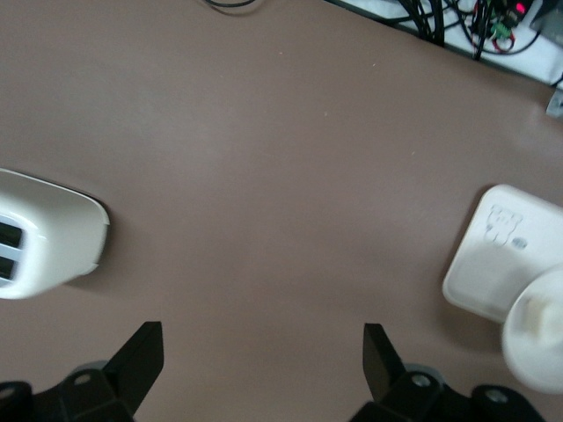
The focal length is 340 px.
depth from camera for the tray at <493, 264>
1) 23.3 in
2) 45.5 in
1

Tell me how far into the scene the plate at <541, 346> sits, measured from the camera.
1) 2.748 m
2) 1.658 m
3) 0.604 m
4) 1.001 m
3

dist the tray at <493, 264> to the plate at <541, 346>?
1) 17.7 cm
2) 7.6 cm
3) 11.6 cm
1

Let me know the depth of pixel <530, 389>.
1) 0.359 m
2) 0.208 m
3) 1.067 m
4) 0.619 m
4

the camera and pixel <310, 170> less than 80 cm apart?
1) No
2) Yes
2

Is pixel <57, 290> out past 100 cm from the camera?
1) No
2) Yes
1

